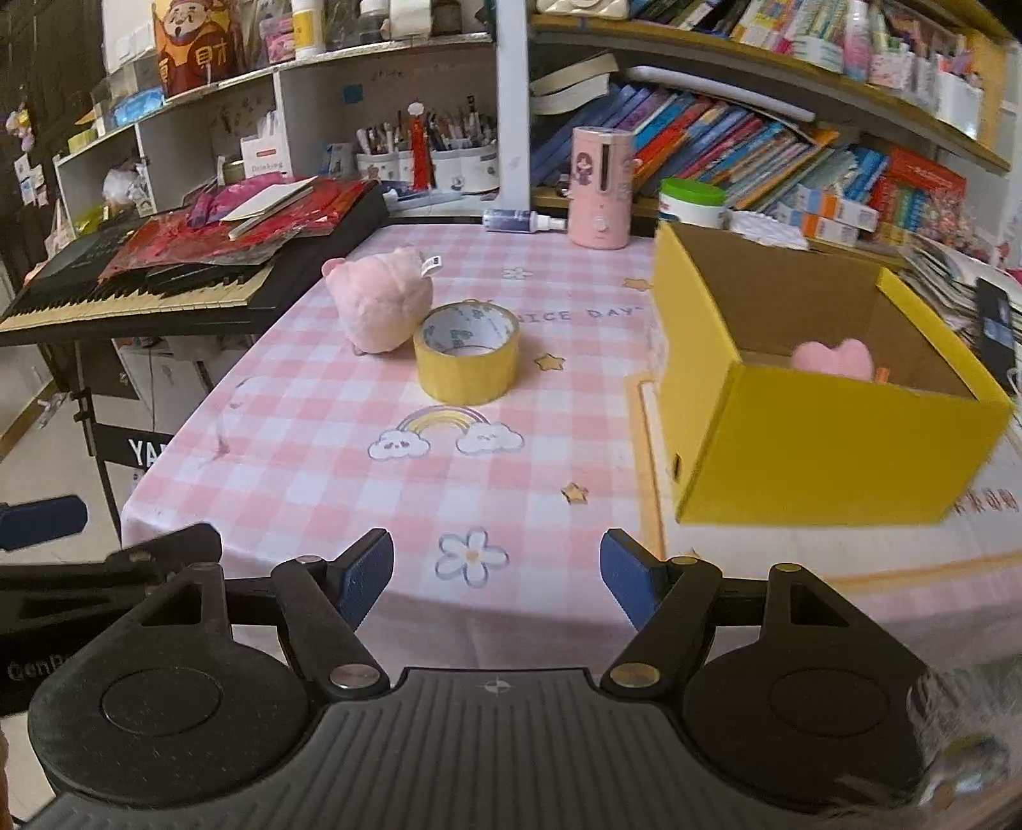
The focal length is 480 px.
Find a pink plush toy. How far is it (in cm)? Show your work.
Position in the image: (382, 295)
Opposite edges: (336, 310), (433, 292)
Apparent size = √((433 − 336)² + (310 − 292)²) = 99 px
Physical size ≈ 7.7 cm
Distance = focal length × physical size ÷ apparent size = 480 × 7.7 ÷ 99 = 37.3 cm
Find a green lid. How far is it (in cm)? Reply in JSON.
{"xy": [694, 195], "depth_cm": 52.9}
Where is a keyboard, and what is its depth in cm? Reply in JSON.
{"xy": [147, 294], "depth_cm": 56.2}
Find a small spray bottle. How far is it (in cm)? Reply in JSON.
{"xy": [521, 221], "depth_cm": 64.3}
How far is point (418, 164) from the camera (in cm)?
64.1
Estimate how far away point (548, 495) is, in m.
0.296
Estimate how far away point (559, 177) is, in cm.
69.1
